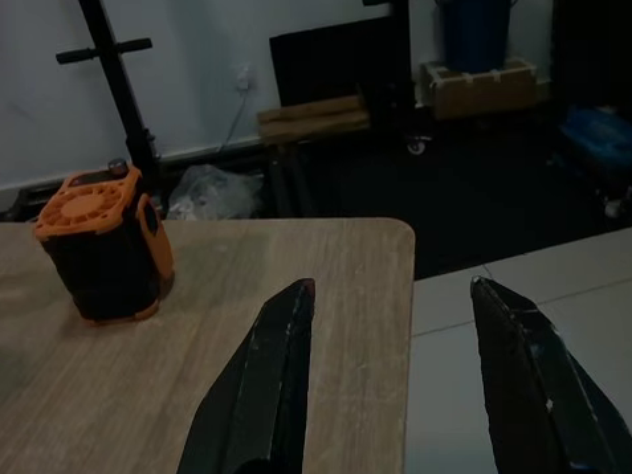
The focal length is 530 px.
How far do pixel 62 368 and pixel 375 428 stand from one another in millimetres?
187

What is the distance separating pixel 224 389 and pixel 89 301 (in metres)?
0.293

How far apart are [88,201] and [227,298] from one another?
0.339 feet

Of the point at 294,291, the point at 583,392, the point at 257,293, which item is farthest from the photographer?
the point at 257,293

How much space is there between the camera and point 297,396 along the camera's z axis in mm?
80

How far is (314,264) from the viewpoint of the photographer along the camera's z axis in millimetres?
366

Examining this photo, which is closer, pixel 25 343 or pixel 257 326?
pixel 257 326

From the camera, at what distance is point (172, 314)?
34.4 cm

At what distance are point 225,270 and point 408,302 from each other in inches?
5.08

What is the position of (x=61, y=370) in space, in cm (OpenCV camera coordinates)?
(-14.7, 7.7, 32.0)

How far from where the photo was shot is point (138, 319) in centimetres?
34.7

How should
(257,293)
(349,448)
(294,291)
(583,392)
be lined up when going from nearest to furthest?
(583,392)
(294,291)
(349,448)
(257,293)

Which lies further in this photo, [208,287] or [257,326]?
[208,287]

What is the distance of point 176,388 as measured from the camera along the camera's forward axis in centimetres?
29.7

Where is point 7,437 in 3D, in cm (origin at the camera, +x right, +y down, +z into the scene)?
(-16.0, 10.4, 28.7)

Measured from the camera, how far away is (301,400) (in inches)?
3.32

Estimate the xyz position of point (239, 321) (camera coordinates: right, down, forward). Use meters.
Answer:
(-0.047, 0.051, 0.331)

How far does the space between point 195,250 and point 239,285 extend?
0.057 m

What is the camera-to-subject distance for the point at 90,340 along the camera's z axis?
0.337 m

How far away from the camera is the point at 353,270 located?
35.5cm

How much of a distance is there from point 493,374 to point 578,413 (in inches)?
1.03

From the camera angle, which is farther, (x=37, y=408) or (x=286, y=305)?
(x=37, y=408)

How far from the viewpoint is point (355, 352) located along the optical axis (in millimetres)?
297
